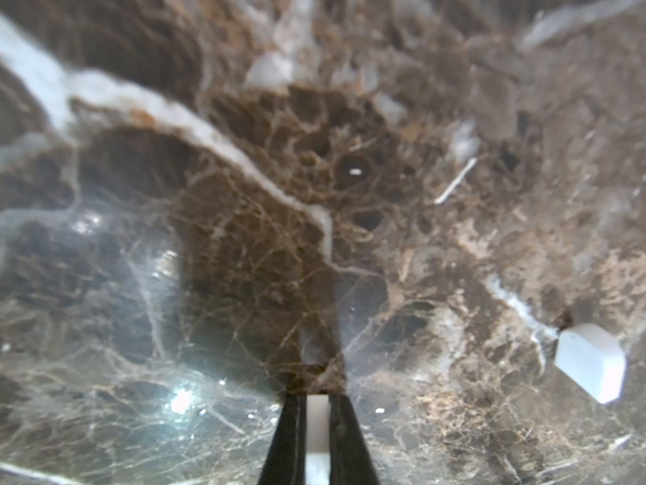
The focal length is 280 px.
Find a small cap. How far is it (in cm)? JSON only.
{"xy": [589, 358], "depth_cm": 9.1}
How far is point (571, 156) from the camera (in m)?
0.070
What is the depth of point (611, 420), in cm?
13.9
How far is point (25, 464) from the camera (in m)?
0.088
